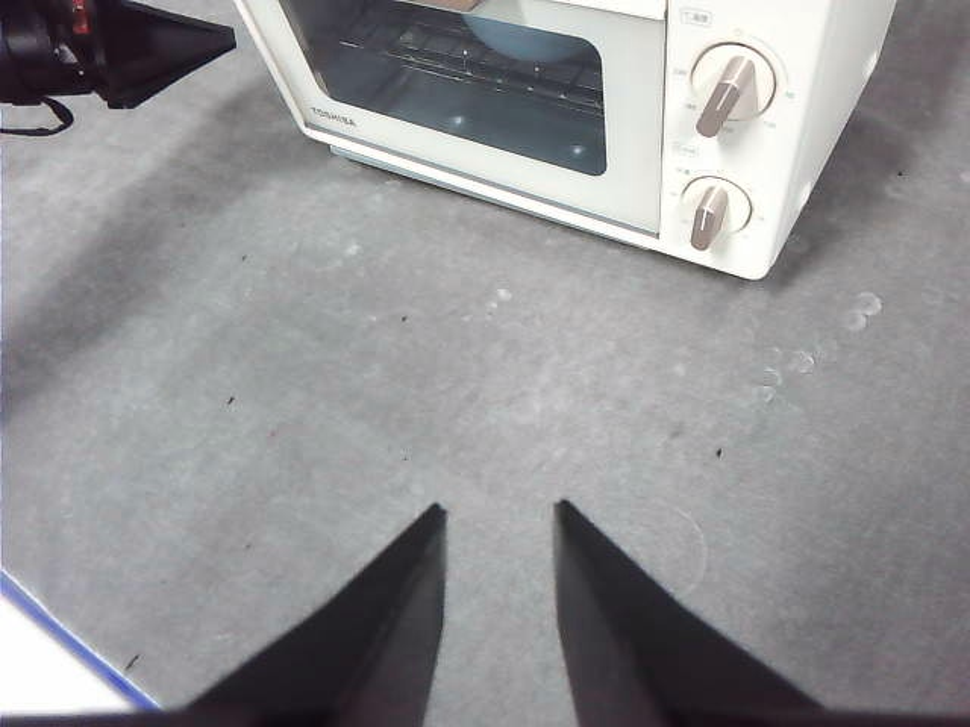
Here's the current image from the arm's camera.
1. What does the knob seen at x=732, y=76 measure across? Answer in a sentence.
The real width of the knob seen at x=732, y=76 is roughly 3.3 centimeters.
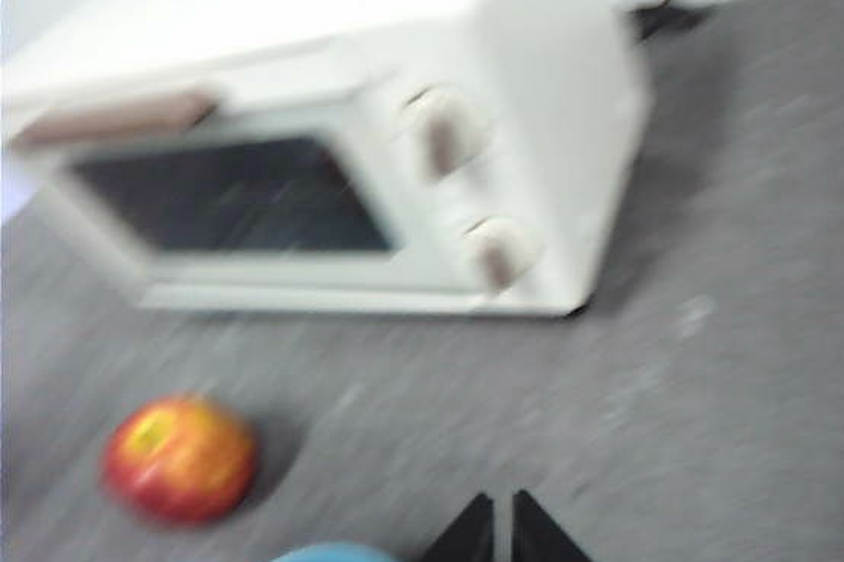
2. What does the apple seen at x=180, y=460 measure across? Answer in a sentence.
The real width of the apple seen at x=180, y=460 is roughly 7.6 centimeters.
